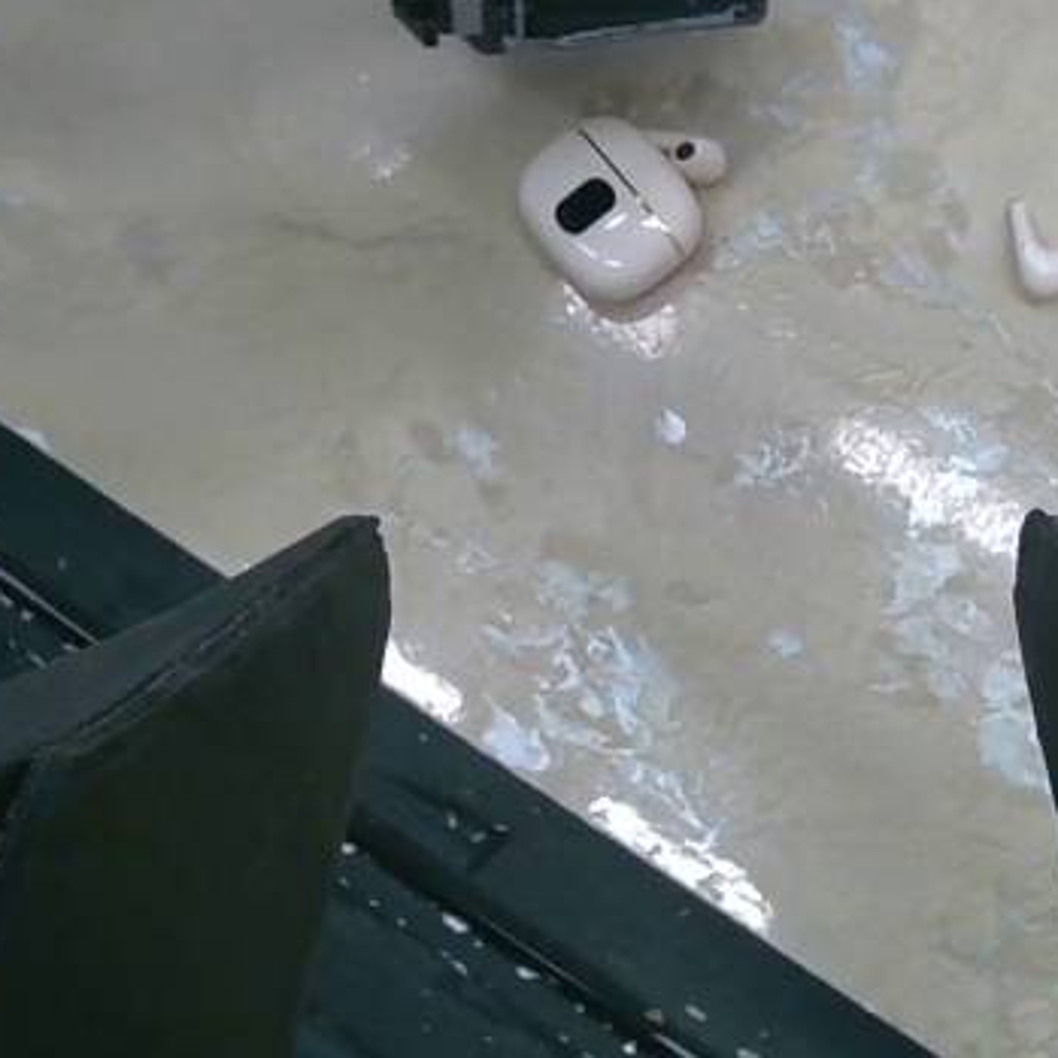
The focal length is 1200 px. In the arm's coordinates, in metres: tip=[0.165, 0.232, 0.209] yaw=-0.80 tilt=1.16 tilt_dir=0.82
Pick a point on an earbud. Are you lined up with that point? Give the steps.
Earbud: pixel (1044, 268)
Spot straight below the gripper: (783, 654)
Gap right in the image ≈ 0.078 m
Gap up in the image ≈ 0.106 m
Image right, in the arm's axes = (cos(yaw), sin(yaw)) = (cos(-0.80), sin(-0.80)) = (0.697, -0.717)
Image up, in the arm's axes = (-sin(yaw), cos(yaw)) = (0.717, 0.697)
Move = gap right × image right + gap up × image up = 0.078 × (0.697, -0.717) + 0.106 × (0.717, 0.697) = (0.130, 0.018) m
Goal = tip + move = (0.165, 0.232) + (0.130, 0.018) = (0.295, 0.250) m
Length of the move = √(0.130² + 0.018²) = 0.131 m
Lined up (within 0.02 m)? 0.131 ≥ 0.02, so no
